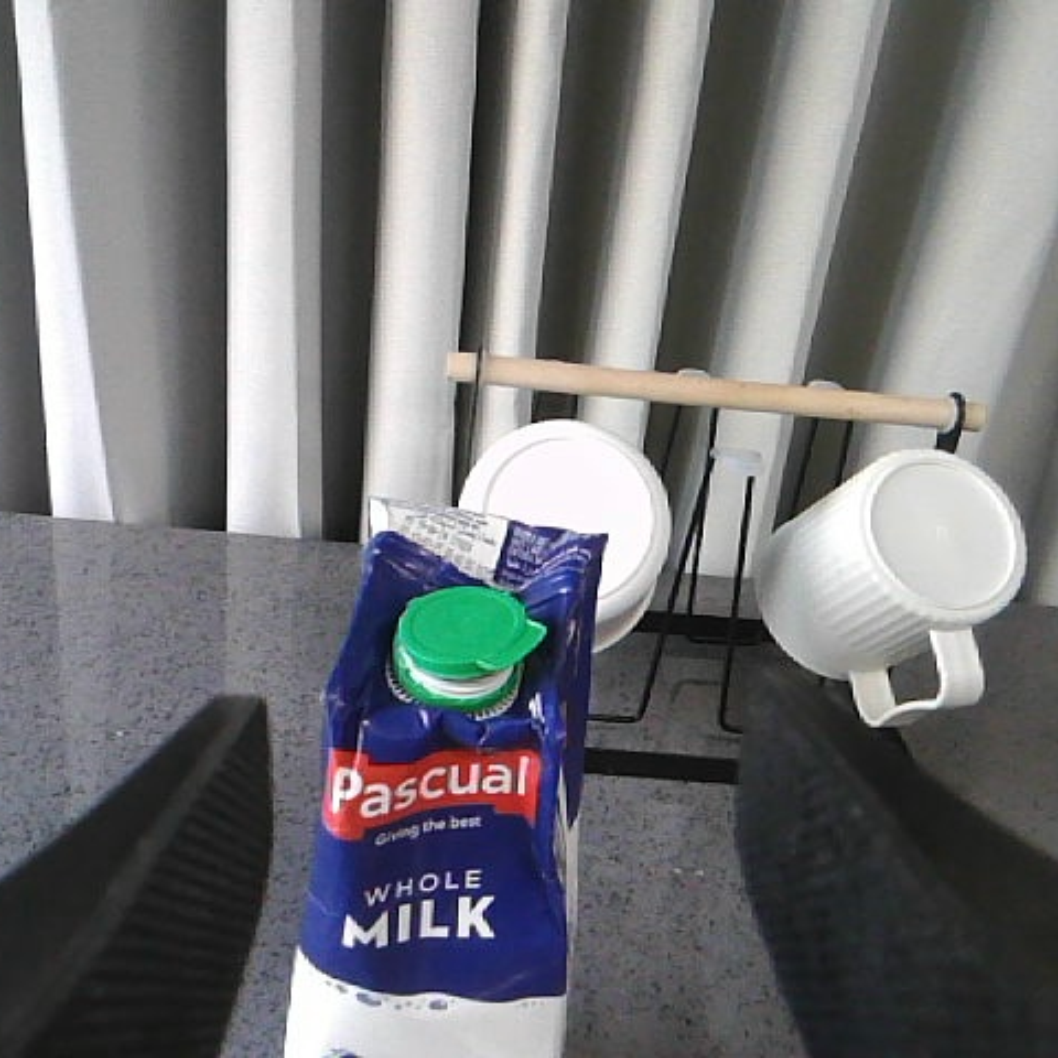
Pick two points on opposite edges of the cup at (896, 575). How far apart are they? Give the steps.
True size ≈ 9.7 cm
Edges: (837, 490), (980, 696)
Apparent size = sqrt((980 - 837)^2 + (696 - 490)^2) = 251 px
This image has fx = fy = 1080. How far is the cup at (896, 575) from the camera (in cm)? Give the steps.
Distance = focal length * true size / apparent size = 1080 * 9.7 / 251 = 41.7 cm
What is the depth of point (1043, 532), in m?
0.71
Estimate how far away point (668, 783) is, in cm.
50.1
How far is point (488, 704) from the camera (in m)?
0.25
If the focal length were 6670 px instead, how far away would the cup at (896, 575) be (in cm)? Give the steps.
Distance = focal length * true size / apparent size = 6670 * 9.7 / 251 = 257.8 cm
